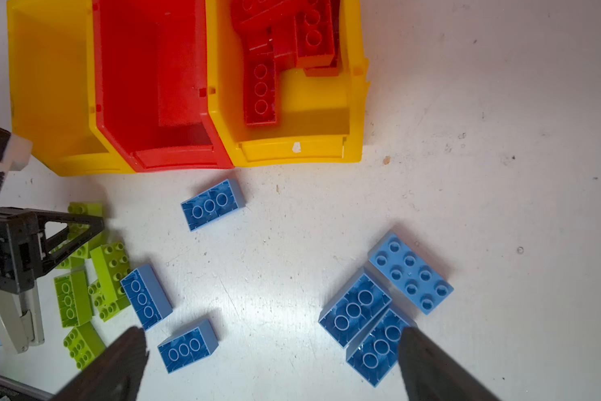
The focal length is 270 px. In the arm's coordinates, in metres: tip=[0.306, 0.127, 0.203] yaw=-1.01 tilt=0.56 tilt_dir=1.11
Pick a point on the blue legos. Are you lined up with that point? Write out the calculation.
Blue legos: at (353, 308)
Spot straight below the gripper: (325, 240)
Gap right in the picture ≈ 0.027 m
Gap up in the picture ≈ -0.056 m
Picture right, in the arm's axes = (cos(yaw), sin(yaw)) = (cos(-1.01), sin(-1.01)) = (0.532, -0.847)
Picture up, in the arm's axes = (-sin(yaw), cos(yaw)) = (0.847, 0.532)
Move = gap right * picture right + gap up * picture up = 0.027 * (0.532, -0.847) + (-0.056) * (0.847, 0.532) = (-0.033, -0.053) m
Target = tip + move = (0.306, 0.127) + (-0.033, -0.053) = (0.273, 0.074) m
Length of the move = sqrt((-0.033)^2 + (-0.053)^2) = 0.062 m
Lined up (within 0.02 m)? 0.062 >= 0.02, so no
